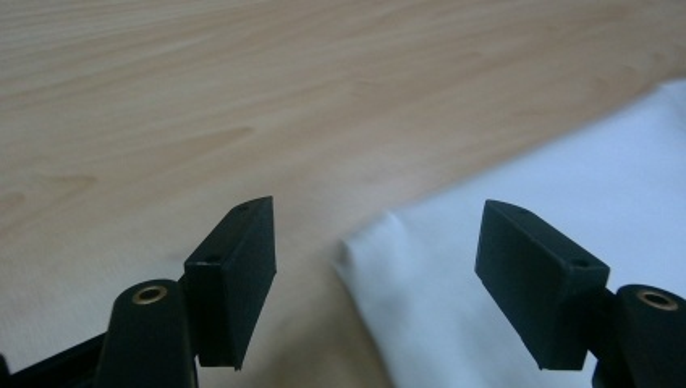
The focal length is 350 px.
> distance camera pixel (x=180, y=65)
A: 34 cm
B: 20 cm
B
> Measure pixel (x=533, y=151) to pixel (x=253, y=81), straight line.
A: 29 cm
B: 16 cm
B
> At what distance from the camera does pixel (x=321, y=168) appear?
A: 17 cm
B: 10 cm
A
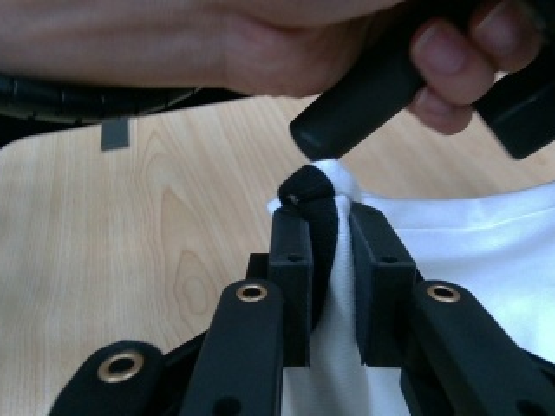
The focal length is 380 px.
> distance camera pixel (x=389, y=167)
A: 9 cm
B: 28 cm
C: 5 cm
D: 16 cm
B
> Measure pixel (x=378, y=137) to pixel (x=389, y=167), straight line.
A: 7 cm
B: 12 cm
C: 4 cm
C
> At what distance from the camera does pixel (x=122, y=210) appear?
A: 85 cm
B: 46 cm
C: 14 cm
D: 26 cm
D
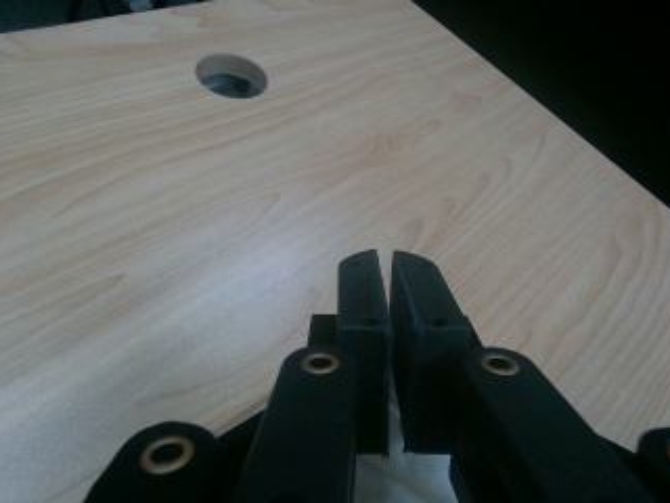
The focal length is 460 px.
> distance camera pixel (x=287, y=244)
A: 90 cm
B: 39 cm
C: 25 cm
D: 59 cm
C
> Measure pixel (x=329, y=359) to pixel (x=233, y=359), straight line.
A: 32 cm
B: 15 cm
B
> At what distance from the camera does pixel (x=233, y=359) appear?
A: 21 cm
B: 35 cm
A
